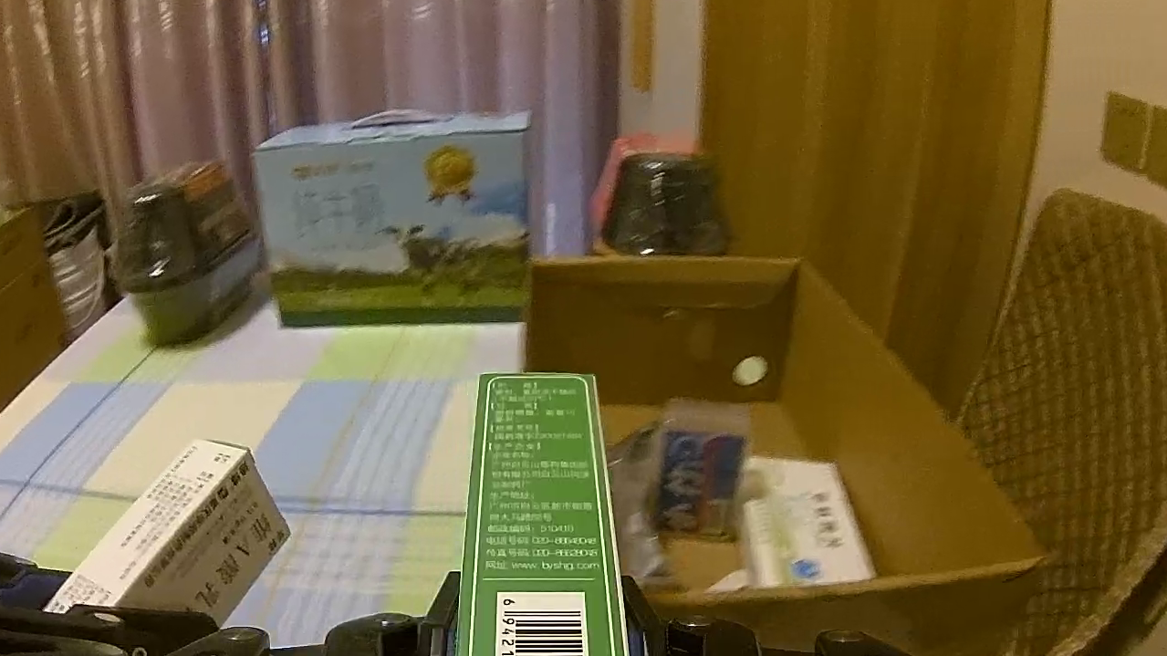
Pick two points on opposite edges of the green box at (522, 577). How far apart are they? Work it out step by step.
Physical size ≈ 2.5 cm
Endpoints: (462, 577), (619, 577)
Size in the image = 619 - 462 = 157 px
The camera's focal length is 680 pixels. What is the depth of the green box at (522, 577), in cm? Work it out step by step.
Depth = focal length × physical size / size in the image = 680 × 2.5 / 157 = 10.8 cm
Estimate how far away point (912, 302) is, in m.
0.846
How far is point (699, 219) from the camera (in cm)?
58.3
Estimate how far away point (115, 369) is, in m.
0.635
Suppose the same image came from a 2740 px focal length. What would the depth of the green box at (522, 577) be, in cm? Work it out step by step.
Depth = focal length × physical size / size in the image = 2740 × 2.5 / 157 = 43.6 cm
